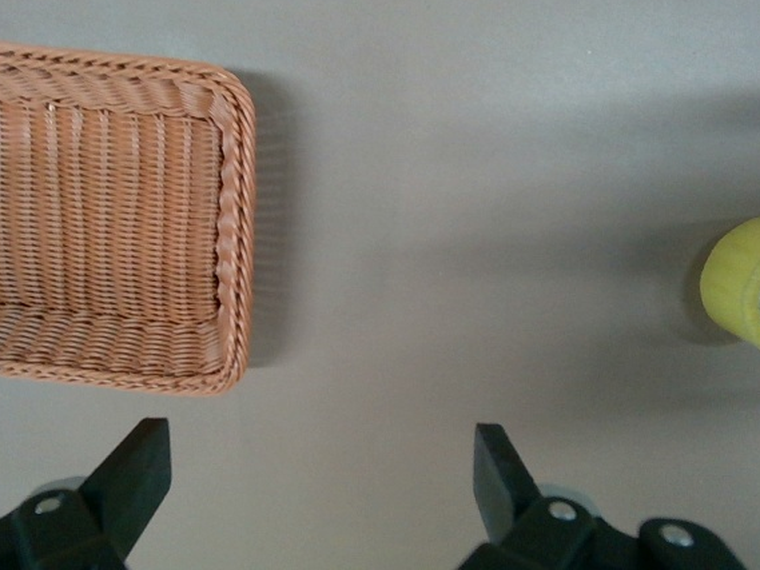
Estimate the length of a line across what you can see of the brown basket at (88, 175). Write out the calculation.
Actual span: about 24.5 cm
Edge pixels: (77, 380), (93, 52)
Apparent span = sqrt((93 - 77)^2 + (380 - 52)^2) = 328 px
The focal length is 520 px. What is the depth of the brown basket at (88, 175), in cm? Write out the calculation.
Distance = focal length * actual span / apparent span = 520 * 24.5 / 328 = 38.8 cm
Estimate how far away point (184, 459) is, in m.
0.486
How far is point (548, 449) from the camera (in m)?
0.482
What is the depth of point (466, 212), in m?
0.427
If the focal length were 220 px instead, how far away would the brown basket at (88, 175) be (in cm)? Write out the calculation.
Distance = focal length * actual span / apparent span = 220 * 24.5 / 328 = 16.4 cm
